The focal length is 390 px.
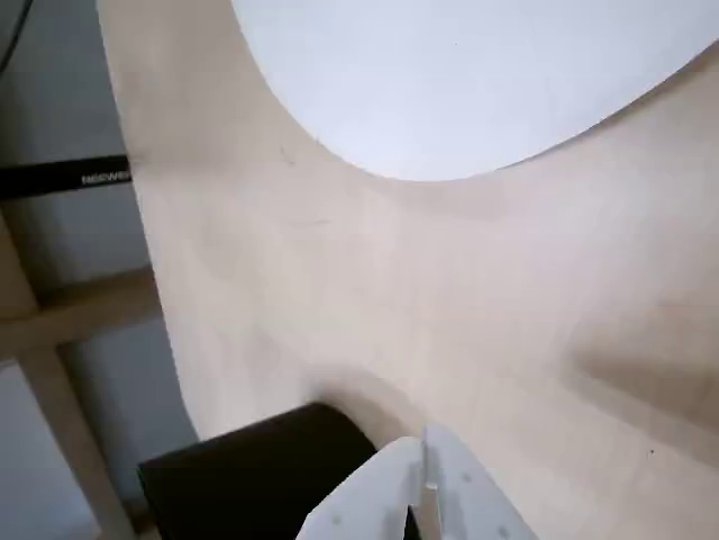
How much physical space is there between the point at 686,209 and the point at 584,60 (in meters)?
0.031

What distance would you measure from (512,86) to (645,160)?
0.091 ft

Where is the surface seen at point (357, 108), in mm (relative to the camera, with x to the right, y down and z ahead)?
(8, -52, 109)

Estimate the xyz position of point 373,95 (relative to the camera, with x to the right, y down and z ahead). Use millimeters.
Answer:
(12, -53, 103)

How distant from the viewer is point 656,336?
7.3 cm

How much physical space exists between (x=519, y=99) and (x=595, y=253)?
0.110 ft

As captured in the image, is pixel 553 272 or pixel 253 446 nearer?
pixel 553 272

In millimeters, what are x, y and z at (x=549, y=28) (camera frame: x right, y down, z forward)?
(40, -48, 70)

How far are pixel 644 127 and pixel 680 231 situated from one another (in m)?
0.018

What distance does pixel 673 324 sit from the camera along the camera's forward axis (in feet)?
0.230

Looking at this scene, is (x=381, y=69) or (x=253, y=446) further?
(x=253, y=446)

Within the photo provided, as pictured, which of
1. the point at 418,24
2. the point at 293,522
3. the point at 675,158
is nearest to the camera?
the point at 675,158

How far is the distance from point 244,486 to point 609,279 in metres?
0.131

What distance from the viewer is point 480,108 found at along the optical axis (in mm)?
83

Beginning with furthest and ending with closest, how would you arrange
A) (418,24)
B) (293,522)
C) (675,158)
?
(293,522) > (418,24) > (675,158)

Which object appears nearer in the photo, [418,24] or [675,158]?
[675,158]

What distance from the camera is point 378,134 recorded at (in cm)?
10.5

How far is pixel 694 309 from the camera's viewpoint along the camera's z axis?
0.067 meters

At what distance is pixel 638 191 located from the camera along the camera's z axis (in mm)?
67

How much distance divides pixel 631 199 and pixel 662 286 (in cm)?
1.7

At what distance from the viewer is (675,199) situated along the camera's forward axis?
0.209ft

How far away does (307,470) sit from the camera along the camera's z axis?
0.153 metres

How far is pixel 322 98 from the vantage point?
117 millimetres
